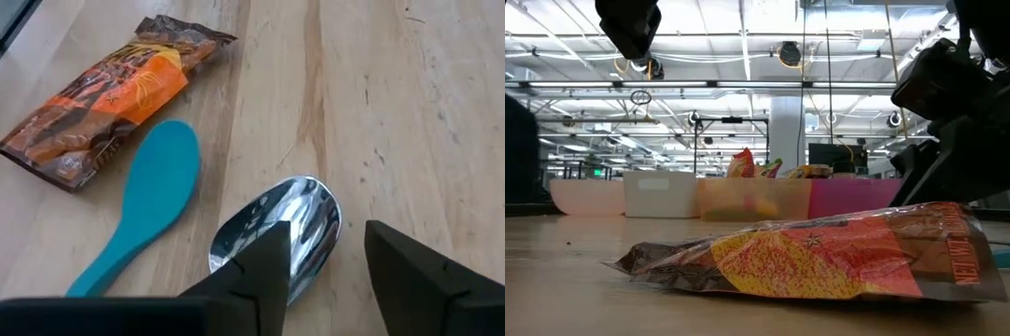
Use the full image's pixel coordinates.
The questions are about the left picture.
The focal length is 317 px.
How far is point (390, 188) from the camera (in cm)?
13.5
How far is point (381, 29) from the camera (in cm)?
18.5
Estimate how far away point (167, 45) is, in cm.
18.1
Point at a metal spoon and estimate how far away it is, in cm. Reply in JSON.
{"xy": [310, 221], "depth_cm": 11.2}
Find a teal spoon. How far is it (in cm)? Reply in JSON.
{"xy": [154, 200], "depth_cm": 14.1}
